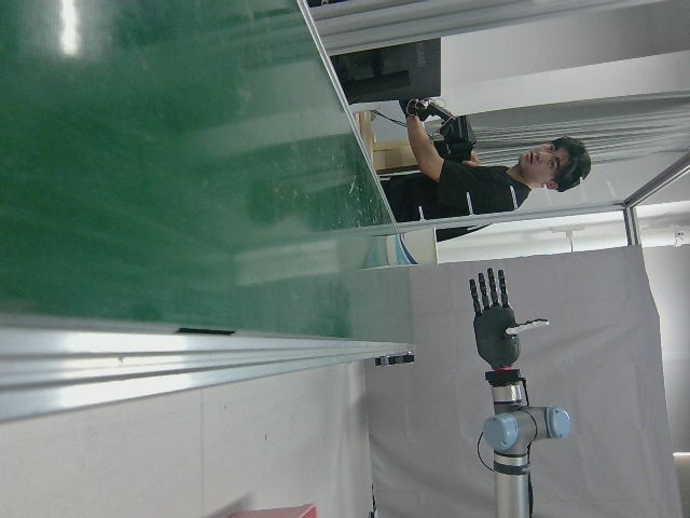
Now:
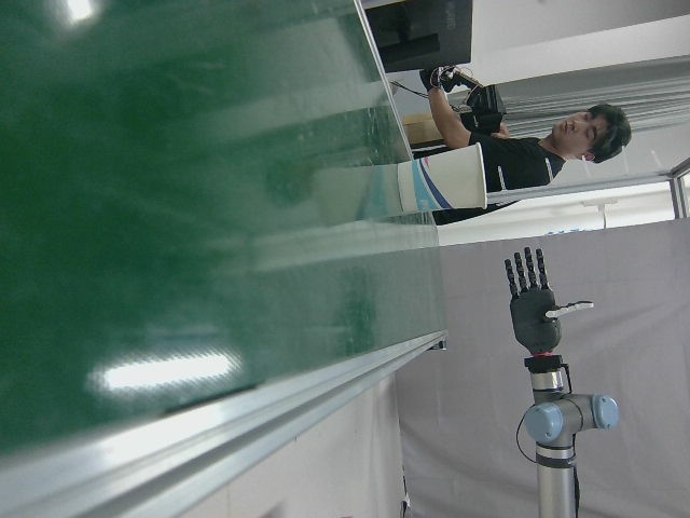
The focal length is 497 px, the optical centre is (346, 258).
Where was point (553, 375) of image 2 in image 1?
[512, 388]
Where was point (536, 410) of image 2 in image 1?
[493, 420]
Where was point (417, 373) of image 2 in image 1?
[387, 388]
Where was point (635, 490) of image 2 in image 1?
[590, 501]
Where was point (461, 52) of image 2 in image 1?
[431, 87]
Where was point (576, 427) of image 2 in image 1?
[531, 437]
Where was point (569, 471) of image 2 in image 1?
[524, 477]
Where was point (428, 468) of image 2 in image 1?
[395, 480]
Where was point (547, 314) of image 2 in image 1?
[506, 331]
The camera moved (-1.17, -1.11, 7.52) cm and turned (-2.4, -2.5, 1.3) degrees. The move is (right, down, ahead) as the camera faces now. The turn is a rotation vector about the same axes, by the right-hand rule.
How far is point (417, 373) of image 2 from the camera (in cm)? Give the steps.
Same point in image 1: (387, 388)
Lens distortion: small
Without the rotation = (387, 388) rotated by (2.4, 2.5, -1.3) degrees = (411, 365)
Disparity in y = 365 - 373 = -8 px, too small to triangulate
Depth by eye: about 164.5 cm
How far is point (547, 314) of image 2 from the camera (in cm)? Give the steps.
Same point in image 1: (506, 331)
Lens distortion: small
Without the rotation = (506, 331) rotated by (2.4, 2.5, -1.3) degrees = (531, 307)
Disparity in x = 531 - 547 = -16 px
Pixels from centre = 531 - 346 = 185 px
Depth = (focal length * move right - pixels from centre * move ahead) / disparity = (497 * (-1.17) - 185 * 7.52) / (-16) = (-581.49 - 1391.2) / (-16) = -1972.69 / (-16) = 123.3 cm
